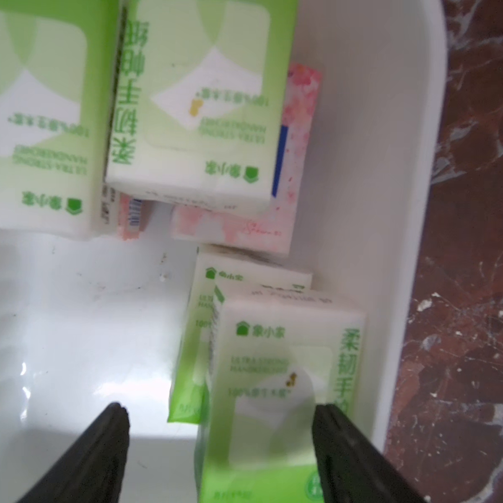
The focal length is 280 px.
### How far to the side of the end effector does the green packet at (21, 82) lie?
Options: left by 5.6cm | right by 5.6cm
left by 5.6cm

### What vertical correction in the tool frame aligns the tool tip with the green packet at (21, 82)?
Options: down by 9.2cm | up by 9.2cm
up by 9.2cm

